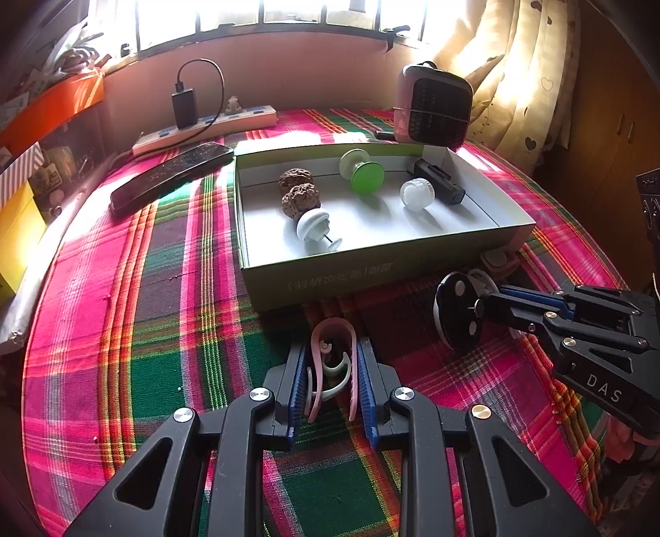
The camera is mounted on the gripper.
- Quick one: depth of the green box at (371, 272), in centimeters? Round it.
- 14 cm
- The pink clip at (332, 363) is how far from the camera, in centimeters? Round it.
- 12 cm
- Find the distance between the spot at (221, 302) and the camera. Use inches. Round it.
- 6 in
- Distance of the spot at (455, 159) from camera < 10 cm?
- no
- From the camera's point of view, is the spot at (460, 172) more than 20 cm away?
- yes
